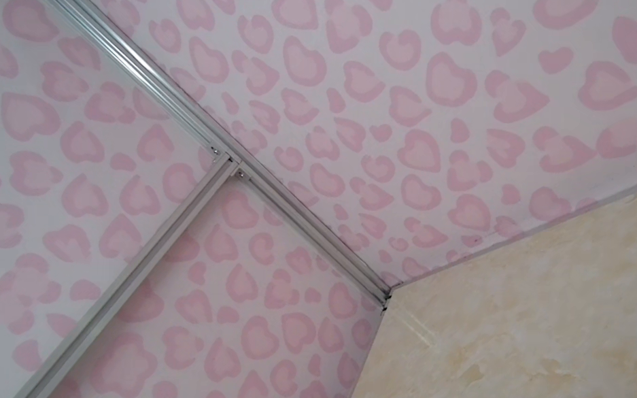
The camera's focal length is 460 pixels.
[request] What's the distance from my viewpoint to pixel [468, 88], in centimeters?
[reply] 61.3
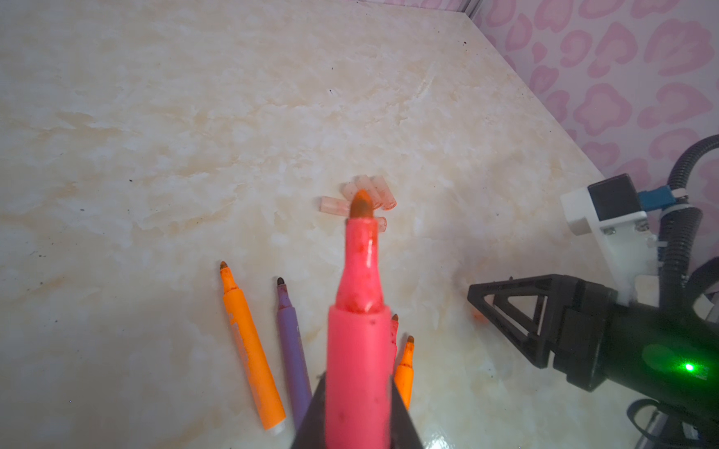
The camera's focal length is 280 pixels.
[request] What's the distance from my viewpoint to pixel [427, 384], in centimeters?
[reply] 23.9
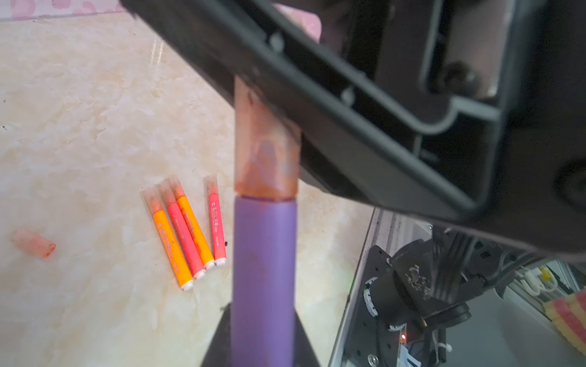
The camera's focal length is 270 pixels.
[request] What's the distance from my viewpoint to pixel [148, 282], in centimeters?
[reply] 29.5
